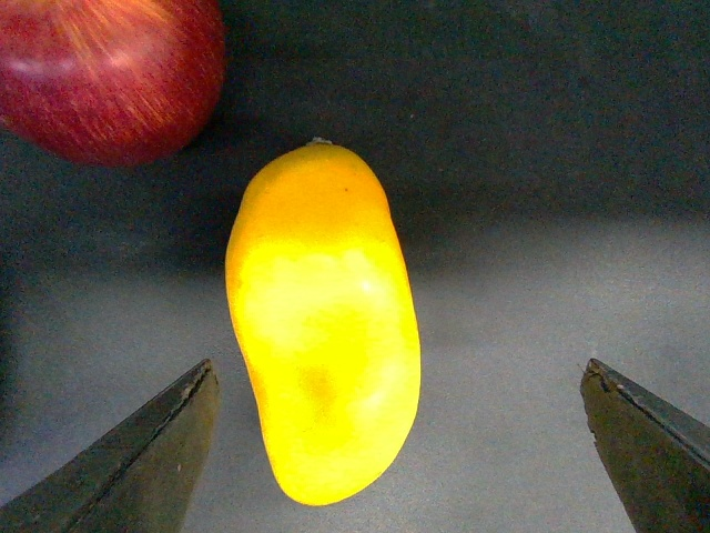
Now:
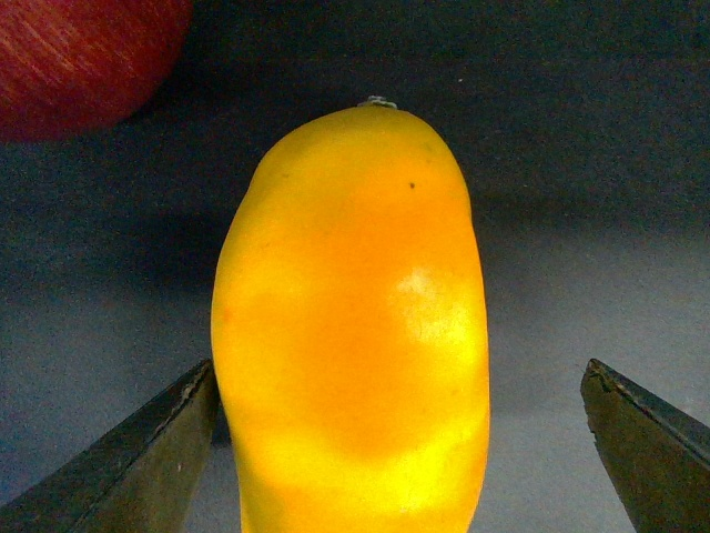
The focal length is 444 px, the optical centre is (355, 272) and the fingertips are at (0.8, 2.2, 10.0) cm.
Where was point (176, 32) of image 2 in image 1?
[217, 94]
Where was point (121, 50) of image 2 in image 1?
[187, 108]
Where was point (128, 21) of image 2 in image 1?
[192, 91]
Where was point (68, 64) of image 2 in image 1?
[160, 119]
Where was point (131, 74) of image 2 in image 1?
[191, 121]
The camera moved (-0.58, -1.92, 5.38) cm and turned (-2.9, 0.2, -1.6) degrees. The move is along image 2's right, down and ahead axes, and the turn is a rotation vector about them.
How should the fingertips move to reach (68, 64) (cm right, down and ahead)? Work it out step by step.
Match in image 1: (160, 119)
Lens distortion: small
Without the rotation = (160, 119) rotated by (2.9, -0.2, 1.6) degrees = (159, 88)
Parallax in x = 159 - 68 = 91 px
Pixels from centre = 159 - 355 = -196 px
Depth = (focal length * move right - pixels from centre * move ahead) / parallax = (444 * (-0.58) - (-196) * 5.38) / 91 = (-257.52 - (-1054.48)) / 91 = 796.96 / 91 = 8.8 cm
Right of the camera = (x - centre x) * depth / focal length = (68 - 355) * 8.8 / 444 = -5.7 cm
Down from the camera = (y - centre y) * depth / focal length = (64 - 272) * 8.8 / 444 = -4.1 cm
From the fingertips = (right, down, depth) - fingertips = (-5.7, -4.1, 8.8) - (0.8, 2.2, 10.0) = (-6.5, -6.3, -1.2) cm
Would the fingertips close on that exact spot? no
